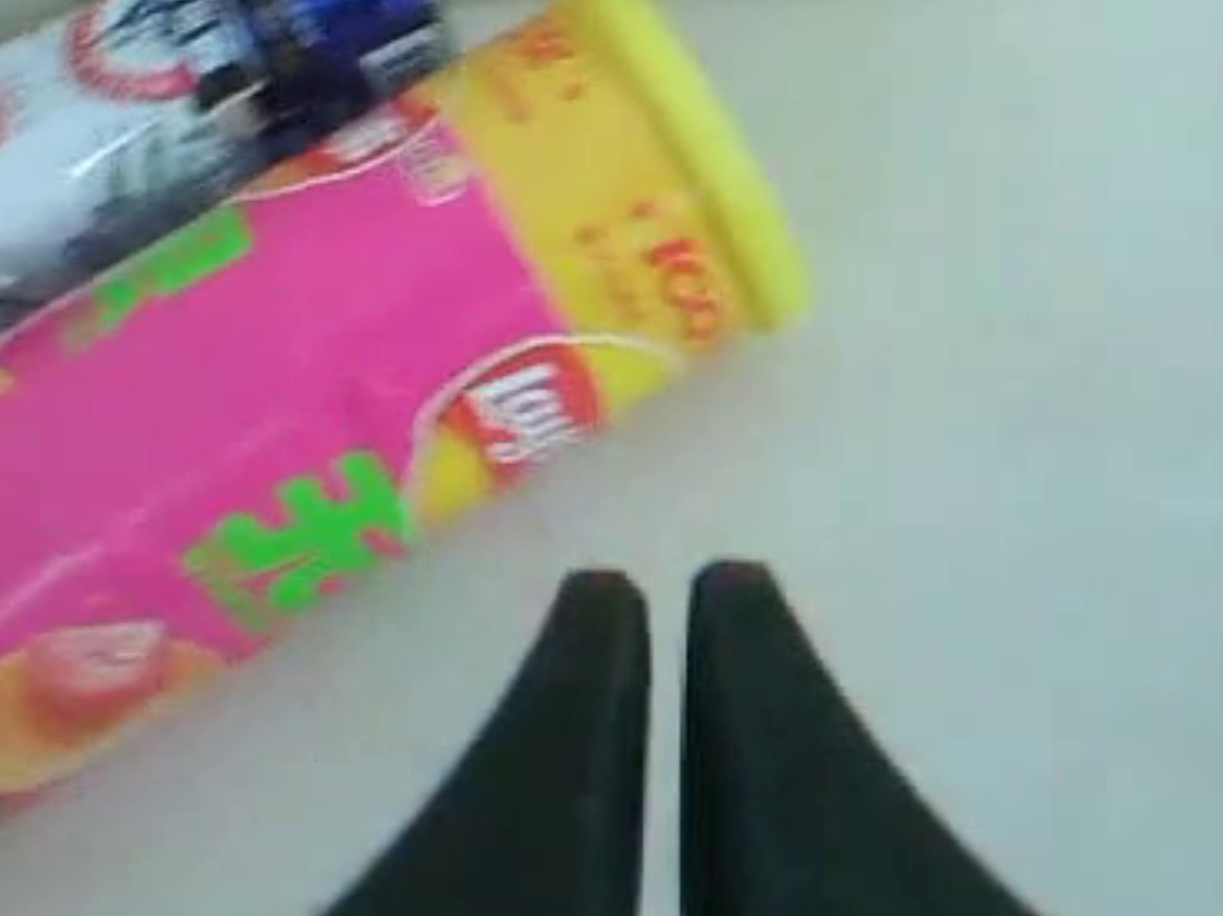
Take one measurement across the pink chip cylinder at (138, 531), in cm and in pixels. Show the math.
Physical size ≈ 6.5 cm
Endpoints: (11, 335), (225, 664)
Size in pixels = √((225 - 11)² + (664 - 335)²) = 392 px
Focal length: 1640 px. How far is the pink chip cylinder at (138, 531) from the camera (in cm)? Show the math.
Distance = focal length · physical size / size in pixels = 1640 · 6.5 / 392 = 27.2 cm
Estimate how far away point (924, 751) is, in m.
0.27
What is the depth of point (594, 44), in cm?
26.5
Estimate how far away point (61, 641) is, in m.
0.26
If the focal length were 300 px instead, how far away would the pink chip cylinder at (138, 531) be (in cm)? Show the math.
Distance = focal length · physical size / size in pixels = 300 · 6.5 / 392 = 5.0 cm
